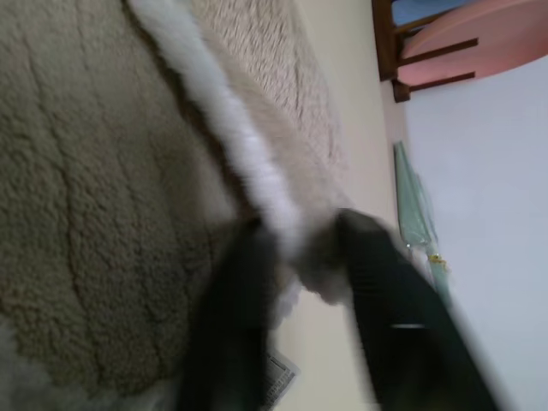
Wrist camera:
Point (92, 143): more than 10 cm from the lens or not? Answer in JSON.
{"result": false}

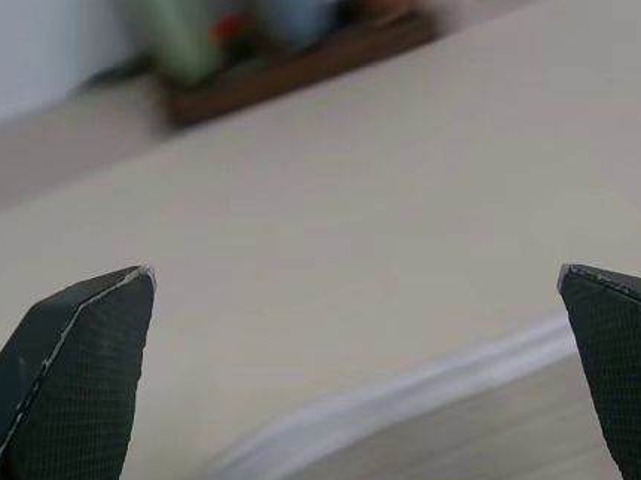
Point (214, 48): more than 88 cm from the lens or not? Answer in JSON.
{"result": false}

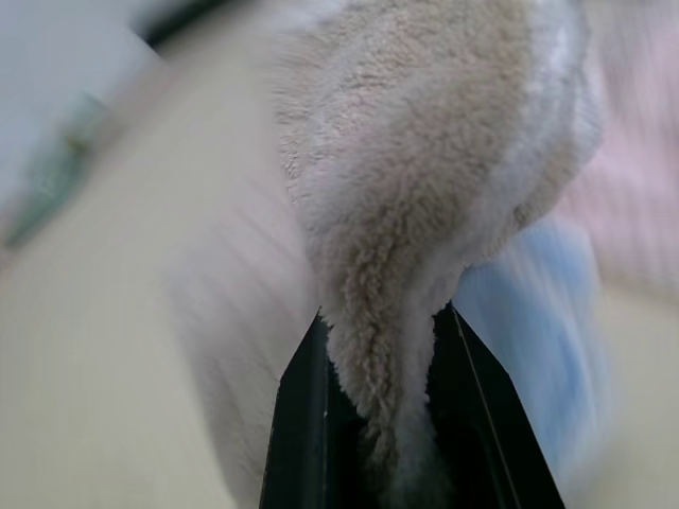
Point (641, 209): more than 9 cm from the lens or not? Answer in JSON.
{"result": true}

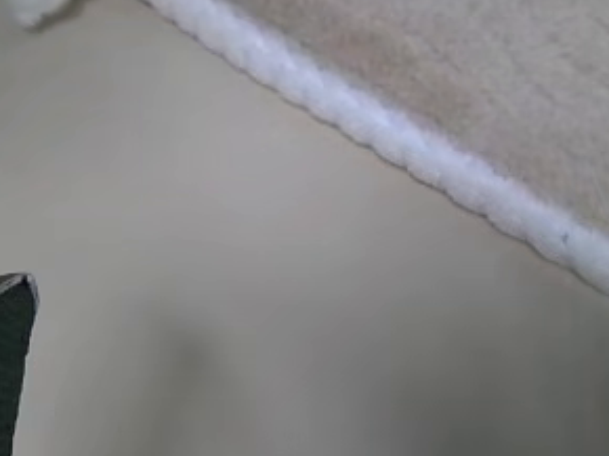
Point (227, 454): more than 25 cm from the lens or not? Answer in JSON.
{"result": false}

